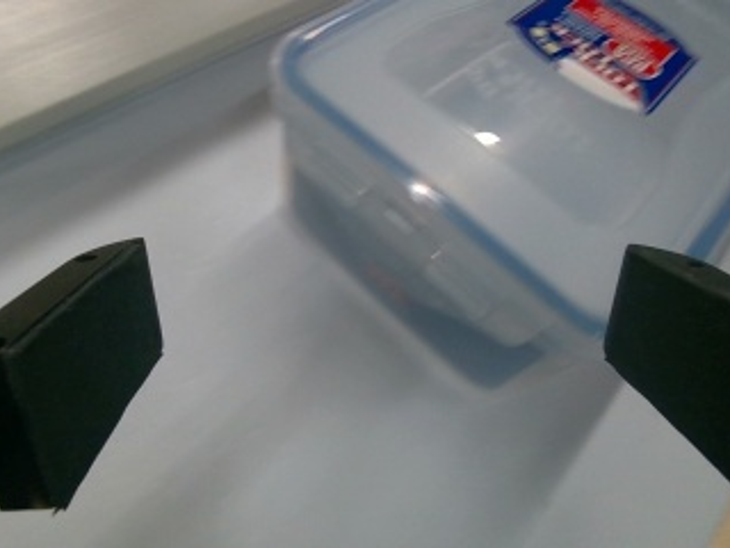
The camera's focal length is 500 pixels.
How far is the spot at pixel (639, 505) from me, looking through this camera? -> 161 mm
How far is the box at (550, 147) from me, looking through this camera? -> 137 mm
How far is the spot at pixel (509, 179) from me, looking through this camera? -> 129 mm
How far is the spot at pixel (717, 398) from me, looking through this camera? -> 73 mm
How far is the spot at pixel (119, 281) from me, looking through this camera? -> 83 mm
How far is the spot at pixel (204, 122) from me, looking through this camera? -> 204 mm
